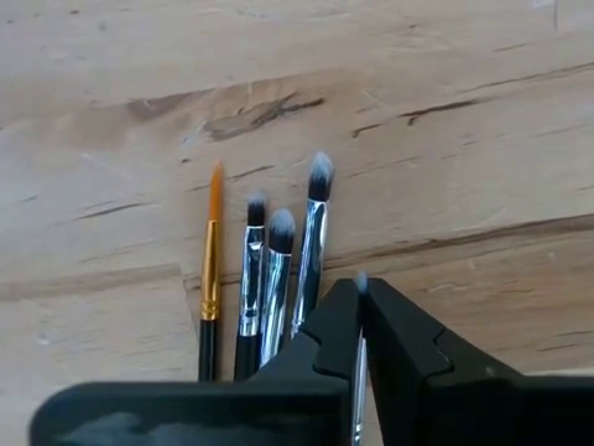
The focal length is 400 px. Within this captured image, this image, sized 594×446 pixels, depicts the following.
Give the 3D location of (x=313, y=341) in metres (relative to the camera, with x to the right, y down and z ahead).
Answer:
(0.003, 0.020, 0.068)

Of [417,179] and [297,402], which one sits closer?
[297,402]

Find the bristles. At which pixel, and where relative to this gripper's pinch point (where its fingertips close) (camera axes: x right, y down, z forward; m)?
(361, 284), offset (-0.002, -0.003, -0.010)

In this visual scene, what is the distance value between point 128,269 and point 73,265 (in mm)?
16

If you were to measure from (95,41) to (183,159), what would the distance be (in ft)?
0.113

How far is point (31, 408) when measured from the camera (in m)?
0.132

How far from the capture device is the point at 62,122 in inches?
4.21

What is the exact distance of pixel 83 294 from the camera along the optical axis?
11.9 centimetres

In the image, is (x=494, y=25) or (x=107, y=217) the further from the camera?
(x=107, y=217)

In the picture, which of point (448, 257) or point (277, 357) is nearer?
point (277, 357)

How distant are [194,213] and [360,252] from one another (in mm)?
45

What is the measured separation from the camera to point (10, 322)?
125 millimetres

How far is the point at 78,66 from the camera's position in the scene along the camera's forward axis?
0.337ft

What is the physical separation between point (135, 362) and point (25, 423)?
46 millimetres

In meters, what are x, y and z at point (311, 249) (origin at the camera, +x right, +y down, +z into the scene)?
(0.004, 0.007, 0.105)

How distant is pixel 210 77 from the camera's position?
0.099 m

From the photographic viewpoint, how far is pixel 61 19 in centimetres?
10.0

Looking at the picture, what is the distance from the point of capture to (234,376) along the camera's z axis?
117 mm
